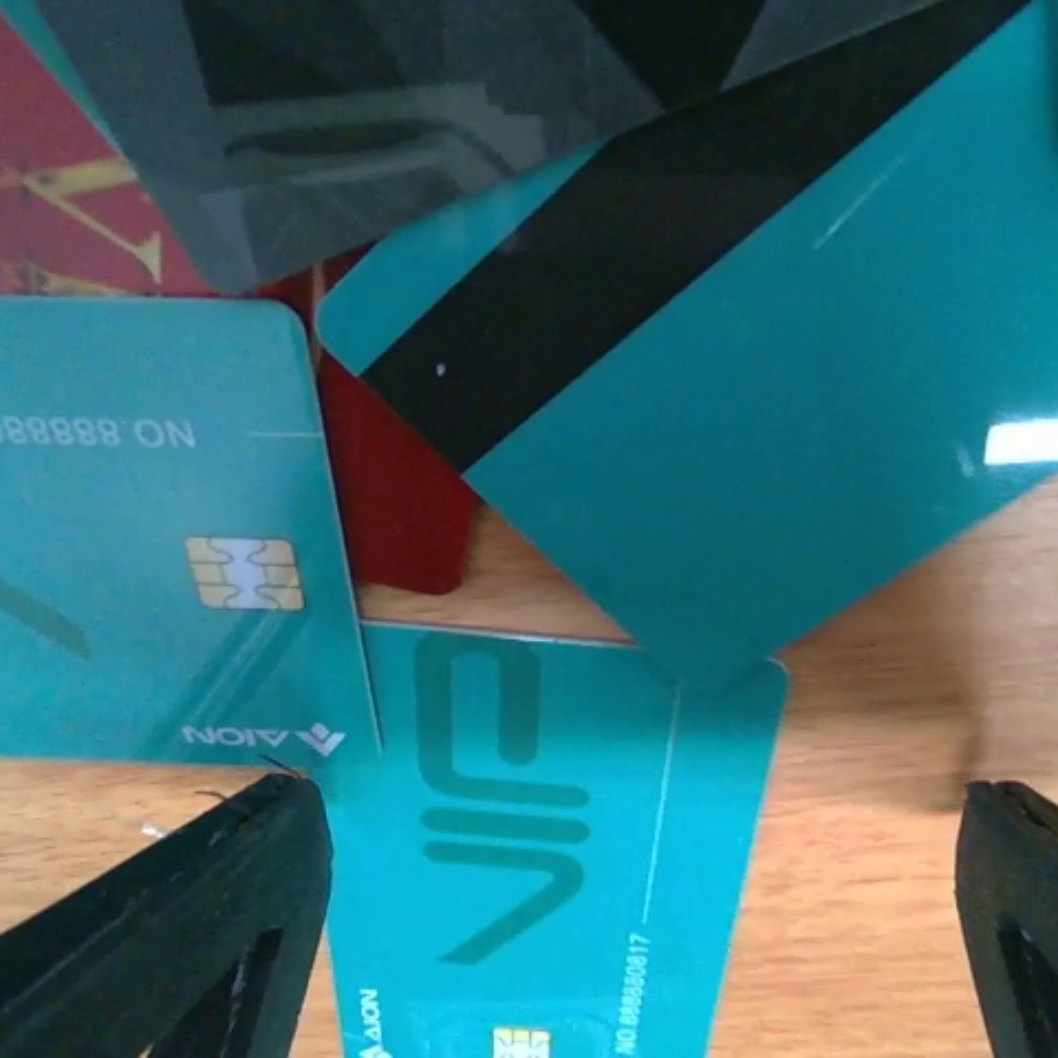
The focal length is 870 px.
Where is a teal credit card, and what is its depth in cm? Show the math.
Location: (543, 843)
Opposite edges: (335, 837), (744, 873)
Size in the image = sqrt((744 - 335)^2 + (873 - 837)^2) = 411 px
True size ≈ 5.1 cm
Depth = focal length * true size / size in the image = 870 * 5.1 / 411 = 10.8 cm
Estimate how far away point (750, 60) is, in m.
0.062
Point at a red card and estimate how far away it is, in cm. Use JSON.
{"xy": [42, 210], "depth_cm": 7.0}
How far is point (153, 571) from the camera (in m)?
0.087
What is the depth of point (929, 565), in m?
0.086
